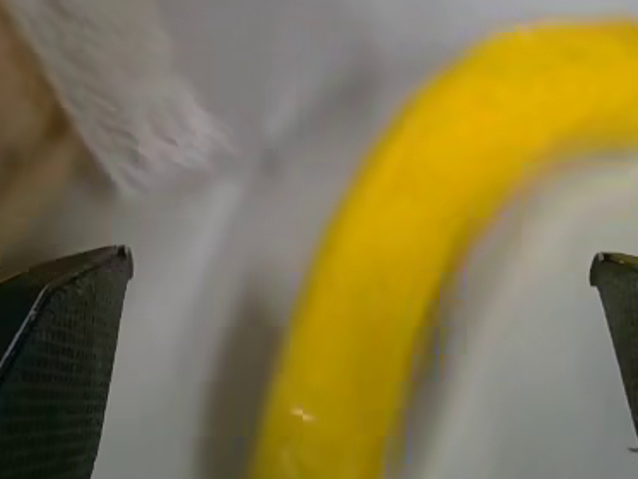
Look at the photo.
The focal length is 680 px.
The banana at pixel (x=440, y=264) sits 12.5 cm from the camera.
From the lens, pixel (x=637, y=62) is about 14.6 cm away.
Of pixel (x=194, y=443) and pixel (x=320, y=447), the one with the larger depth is pixel (x=194, y=443).
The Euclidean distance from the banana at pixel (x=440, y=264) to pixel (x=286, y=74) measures 8.4 cm.
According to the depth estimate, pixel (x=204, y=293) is 14.6 cm from the camera.
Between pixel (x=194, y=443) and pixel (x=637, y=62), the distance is 12.1 cm.
